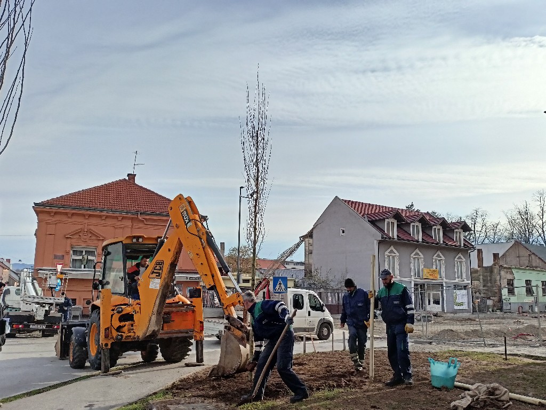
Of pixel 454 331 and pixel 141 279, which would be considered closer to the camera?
pixel 141 279

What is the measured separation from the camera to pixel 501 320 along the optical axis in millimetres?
33625

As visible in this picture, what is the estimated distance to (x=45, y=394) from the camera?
29.1ft

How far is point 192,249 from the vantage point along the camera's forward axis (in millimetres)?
9883

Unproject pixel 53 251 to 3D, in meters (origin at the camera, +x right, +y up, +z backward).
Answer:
(-12.38, -2.63, -29.03)

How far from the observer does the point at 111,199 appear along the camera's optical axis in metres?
32.2

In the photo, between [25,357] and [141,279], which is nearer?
[141,279]

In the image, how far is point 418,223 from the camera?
147ft

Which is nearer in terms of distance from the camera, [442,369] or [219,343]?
[442,369]

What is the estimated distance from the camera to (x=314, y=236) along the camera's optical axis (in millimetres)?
47344

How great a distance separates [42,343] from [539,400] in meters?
17.1

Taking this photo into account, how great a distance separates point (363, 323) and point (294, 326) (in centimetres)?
922

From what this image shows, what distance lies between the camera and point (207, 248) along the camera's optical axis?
9797 millimetres

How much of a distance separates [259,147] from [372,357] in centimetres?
612

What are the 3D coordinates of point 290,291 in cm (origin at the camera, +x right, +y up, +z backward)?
(69, -333, -1980)

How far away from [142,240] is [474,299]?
127 ft

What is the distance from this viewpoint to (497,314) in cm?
4091

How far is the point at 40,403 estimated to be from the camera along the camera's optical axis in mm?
8203

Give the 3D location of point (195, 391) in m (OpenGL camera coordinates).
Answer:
(-1.28, -3.08, -8.52)

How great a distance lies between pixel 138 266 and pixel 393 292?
5684 mm

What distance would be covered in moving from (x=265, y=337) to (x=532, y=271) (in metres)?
55.9

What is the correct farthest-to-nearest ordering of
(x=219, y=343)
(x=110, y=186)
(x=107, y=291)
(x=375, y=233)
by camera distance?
(x=375, y=233), (x=110, y=186), (x=219, y=343), (x=107, y=291)

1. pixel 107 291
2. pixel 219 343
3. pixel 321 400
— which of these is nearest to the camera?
pixel 321 400
